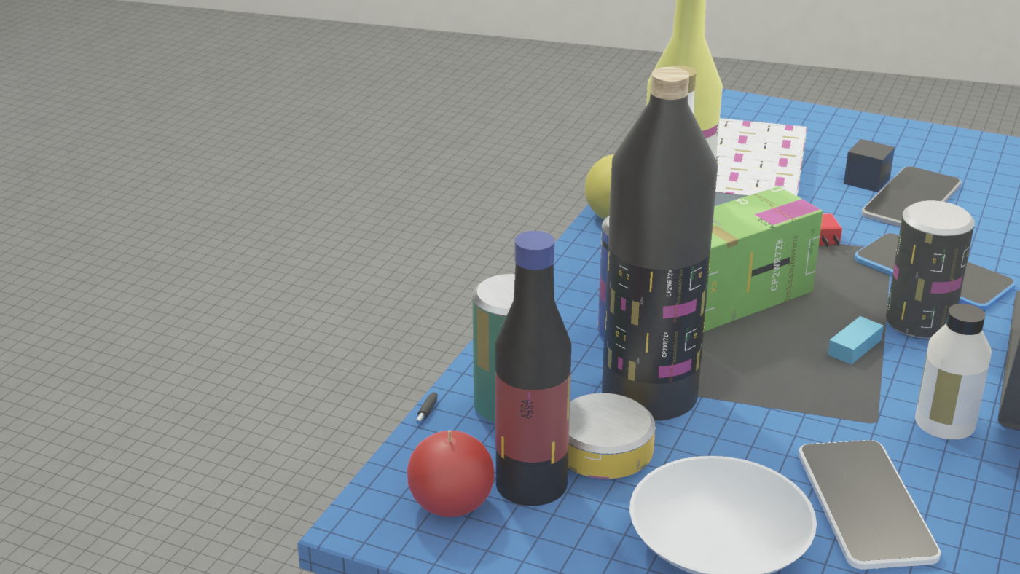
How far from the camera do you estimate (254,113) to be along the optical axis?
133.20 inches

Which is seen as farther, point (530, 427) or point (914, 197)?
point (914, 197)

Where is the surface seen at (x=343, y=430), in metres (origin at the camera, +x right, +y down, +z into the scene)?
(-0.272, 0.235, 2.283)

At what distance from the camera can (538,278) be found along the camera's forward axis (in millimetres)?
1050

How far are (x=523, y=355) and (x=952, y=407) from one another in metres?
0.397

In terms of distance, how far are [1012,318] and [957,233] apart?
0.449 feet

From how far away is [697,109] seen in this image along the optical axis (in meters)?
1.403

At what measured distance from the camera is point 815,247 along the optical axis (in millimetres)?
1406

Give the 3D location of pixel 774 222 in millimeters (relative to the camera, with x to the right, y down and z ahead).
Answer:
(259, -63, 1365)

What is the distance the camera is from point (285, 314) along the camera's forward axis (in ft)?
8.507

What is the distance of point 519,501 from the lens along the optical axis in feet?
3.746

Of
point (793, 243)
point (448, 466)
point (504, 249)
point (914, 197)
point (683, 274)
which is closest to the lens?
point (448, 466)

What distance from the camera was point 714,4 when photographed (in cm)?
364.4

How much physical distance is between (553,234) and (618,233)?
1.692m

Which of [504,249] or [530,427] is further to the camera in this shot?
[504,249]

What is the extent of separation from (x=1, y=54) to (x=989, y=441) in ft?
10.330

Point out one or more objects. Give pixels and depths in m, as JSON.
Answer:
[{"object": "can", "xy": [928, 267], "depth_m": 1.315}, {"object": "phone", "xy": [868, 505], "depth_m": 1.130}]

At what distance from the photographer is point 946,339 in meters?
1.189
